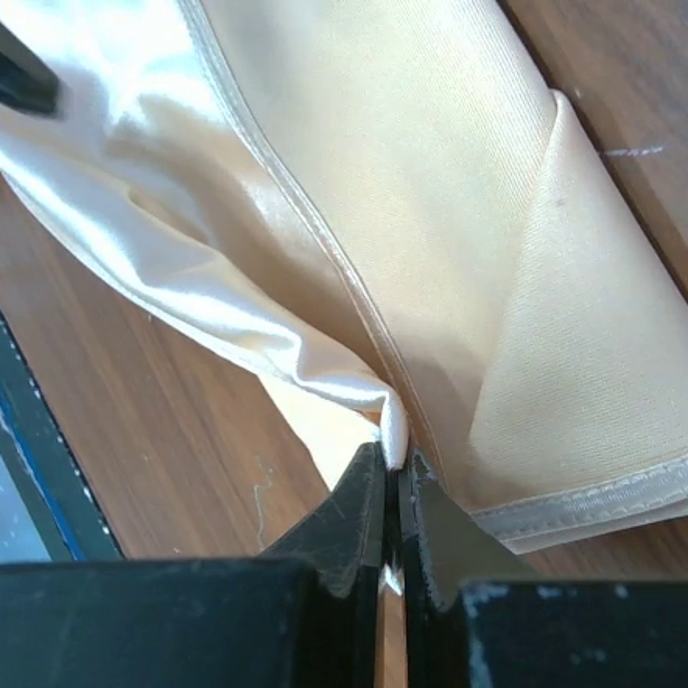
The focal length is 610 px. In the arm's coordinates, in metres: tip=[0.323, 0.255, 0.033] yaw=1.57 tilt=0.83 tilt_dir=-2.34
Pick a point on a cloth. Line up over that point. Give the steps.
Cloth: at (351, 193)
Going straight down, the gripper lands at: (428, 437)
Gap right in the image ≈ -0.026 m
Gap up in the image ≈ 0.061 m
Image right, in the arm's axes = (cos(yaw), sin(yaw)) = (cos(1.57), sin(1.57)) = (0.001, 1.000)
Image up, in the arm's axes = (-sin(yaw), cos(yaw)) = (-1.000, 0.001)
Move = gap right * image right + gap up * image up = -0.026 * (0.001, 1.000) + 0.061 * (-1.000, 0.001) = (-0.061, -0.026) m
Goal = tip + move = (0.323, 0.255) + (-0.061, -0.026) = (0.262, 0.229) m
Distance to move = sqrt((-0.061)^2 + (-0.026)^2) = 0.066 m
Lined up to begin with (within 0.02 m)? 0.066 >= 0.02, so no
